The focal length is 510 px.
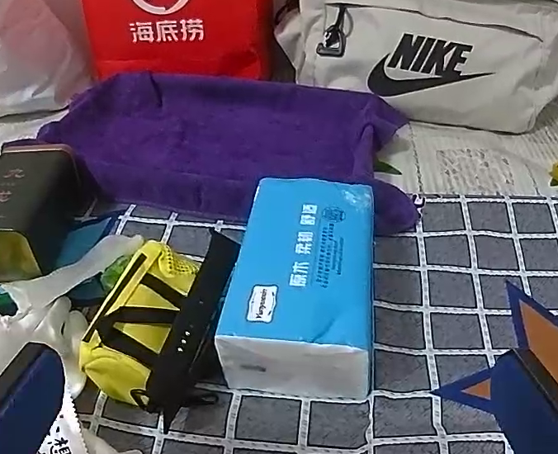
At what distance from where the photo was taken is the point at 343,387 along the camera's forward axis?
11.66 inches

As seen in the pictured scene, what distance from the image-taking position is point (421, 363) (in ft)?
1.058

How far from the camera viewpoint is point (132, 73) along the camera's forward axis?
1.976ft

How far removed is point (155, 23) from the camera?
57.2 centimetres

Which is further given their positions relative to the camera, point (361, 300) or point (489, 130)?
point (489, 130)

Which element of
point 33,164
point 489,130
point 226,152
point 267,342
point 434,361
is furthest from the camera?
point 489,130

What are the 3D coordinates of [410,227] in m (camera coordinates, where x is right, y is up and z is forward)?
(0.112, -0.001, 0.422)

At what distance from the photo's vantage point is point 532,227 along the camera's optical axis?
1.337ft

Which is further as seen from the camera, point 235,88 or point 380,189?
point 235,88

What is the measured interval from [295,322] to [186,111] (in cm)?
37.9

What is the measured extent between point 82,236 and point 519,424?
40.6 cm

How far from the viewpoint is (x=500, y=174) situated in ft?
1.605

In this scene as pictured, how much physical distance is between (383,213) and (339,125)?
166mm

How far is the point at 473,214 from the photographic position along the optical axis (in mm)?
423

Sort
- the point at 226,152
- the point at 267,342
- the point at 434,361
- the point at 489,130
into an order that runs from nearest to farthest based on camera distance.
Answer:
the point at 267,342
the point at 434,361
the point at 226,152
the point at 489,130

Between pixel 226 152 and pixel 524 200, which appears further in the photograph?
pixel 226 152

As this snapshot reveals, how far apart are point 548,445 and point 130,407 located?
0.273m

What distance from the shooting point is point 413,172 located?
1.628 feet

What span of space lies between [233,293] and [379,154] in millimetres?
274

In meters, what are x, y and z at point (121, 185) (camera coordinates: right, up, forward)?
(-0.143, 0.037, 0.446)

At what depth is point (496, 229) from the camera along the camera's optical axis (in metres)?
0.411

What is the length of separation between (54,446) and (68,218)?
232mm

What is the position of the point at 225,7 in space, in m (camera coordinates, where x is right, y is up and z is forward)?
(-0.062, 0.255, 0.551)
